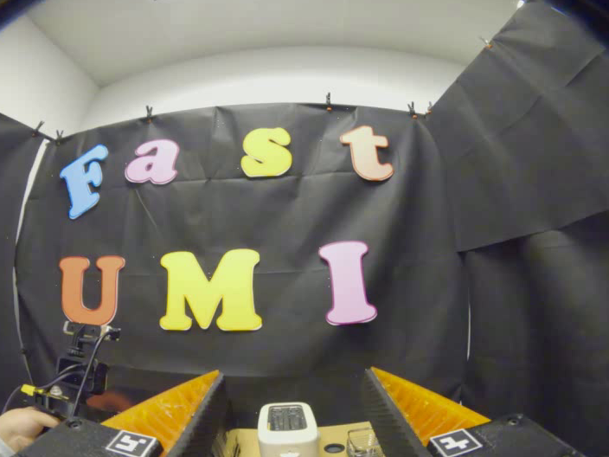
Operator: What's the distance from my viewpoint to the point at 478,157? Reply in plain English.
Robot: 80.2cm.
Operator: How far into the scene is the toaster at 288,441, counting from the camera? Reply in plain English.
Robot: Close to 39.4cm.
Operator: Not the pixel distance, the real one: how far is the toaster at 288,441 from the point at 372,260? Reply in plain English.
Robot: Roughly 68.8cm.
